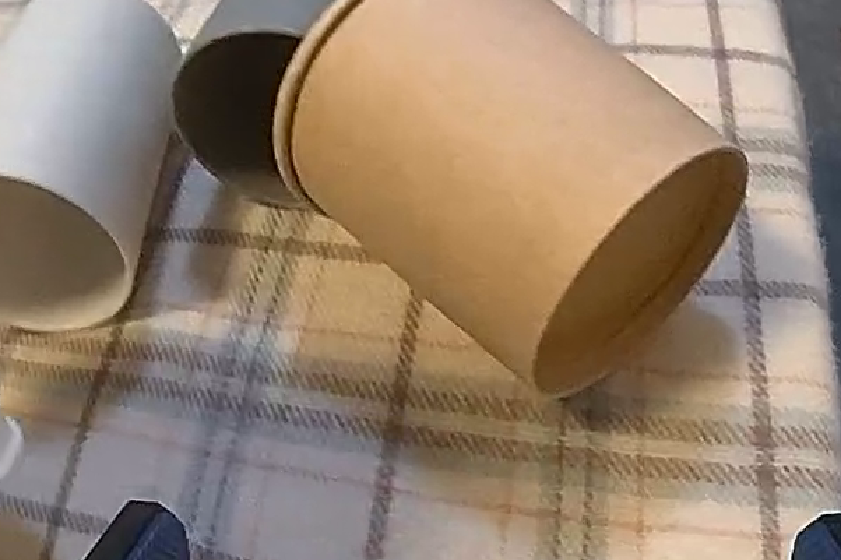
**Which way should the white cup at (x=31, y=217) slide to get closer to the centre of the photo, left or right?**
Right.

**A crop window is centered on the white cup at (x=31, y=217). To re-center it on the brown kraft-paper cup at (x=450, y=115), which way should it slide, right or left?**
Right.

